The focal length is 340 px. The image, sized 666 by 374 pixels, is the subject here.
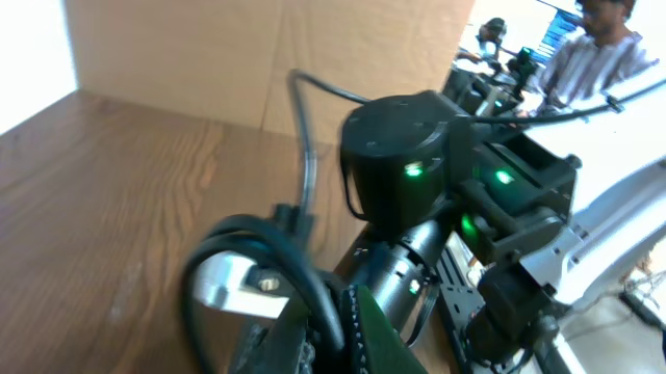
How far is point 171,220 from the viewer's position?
0.524 m

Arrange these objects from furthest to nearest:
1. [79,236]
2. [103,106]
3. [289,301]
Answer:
1. [103,106]
2. [79,236]
3. [289,301]

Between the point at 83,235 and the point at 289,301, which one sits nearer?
the point at 289,301

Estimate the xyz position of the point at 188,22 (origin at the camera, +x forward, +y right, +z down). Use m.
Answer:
(0.701, -0.307, -0.346)

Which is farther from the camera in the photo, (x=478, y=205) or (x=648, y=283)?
(x=648, y=283)

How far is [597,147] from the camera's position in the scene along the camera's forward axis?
217 mm

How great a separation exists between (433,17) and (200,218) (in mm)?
638

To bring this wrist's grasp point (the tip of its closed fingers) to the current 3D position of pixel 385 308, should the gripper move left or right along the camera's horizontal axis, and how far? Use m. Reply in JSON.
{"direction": "right", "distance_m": 0.029}

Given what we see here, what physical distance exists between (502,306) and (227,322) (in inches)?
12.52

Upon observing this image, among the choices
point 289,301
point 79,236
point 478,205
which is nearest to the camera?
point 289,301

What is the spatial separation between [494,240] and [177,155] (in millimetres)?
628

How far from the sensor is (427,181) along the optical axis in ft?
0.572

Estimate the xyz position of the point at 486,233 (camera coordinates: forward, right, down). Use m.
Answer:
(0.208, 0.093, 0.028)

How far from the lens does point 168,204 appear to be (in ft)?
1.812

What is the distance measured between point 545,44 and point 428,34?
7.105ft

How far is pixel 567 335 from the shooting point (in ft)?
5.408

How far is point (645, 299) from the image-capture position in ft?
6.796

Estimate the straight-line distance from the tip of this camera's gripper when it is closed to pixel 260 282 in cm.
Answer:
6.0

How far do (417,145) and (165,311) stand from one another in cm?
38.0

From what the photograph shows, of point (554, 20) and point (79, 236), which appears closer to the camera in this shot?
point (79, 236)

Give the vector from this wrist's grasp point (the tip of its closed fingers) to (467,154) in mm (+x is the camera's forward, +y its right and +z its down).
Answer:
(94, 75, -52)

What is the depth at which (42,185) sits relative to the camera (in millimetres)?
513

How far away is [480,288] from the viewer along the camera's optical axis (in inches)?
15.37

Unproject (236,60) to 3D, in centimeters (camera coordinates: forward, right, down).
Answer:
(75.5, -22.1, -28.5)

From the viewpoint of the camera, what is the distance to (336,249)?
56.9 cm

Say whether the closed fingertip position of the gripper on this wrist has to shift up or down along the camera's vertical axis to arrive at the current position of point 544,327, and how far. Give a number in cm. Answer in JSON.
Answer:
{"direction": "down", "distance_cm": 11.2}

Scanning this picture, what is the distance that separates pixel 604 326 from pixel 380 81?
1.915 m
